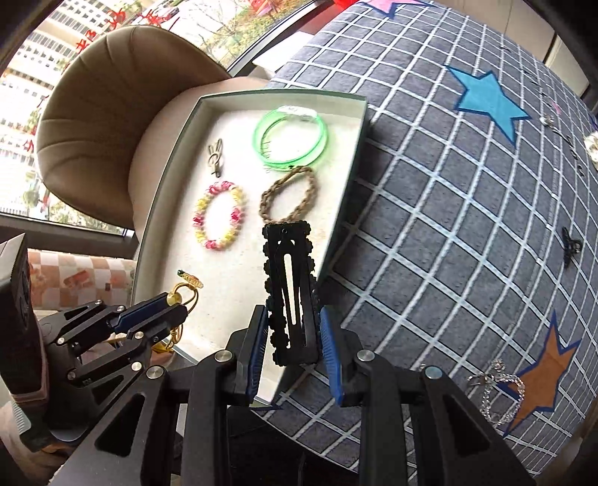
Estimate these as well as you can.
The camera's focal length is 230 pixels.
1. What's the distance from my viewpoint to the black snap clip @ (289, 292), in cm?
Roughly 13.0 centimetres.
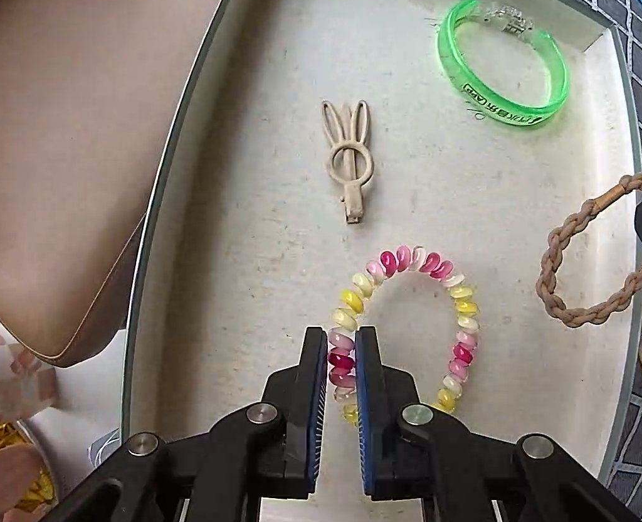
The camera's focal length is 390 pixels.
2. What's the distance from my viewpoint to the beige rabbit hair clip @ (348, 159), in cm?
Roughly 15.6 centimetres.
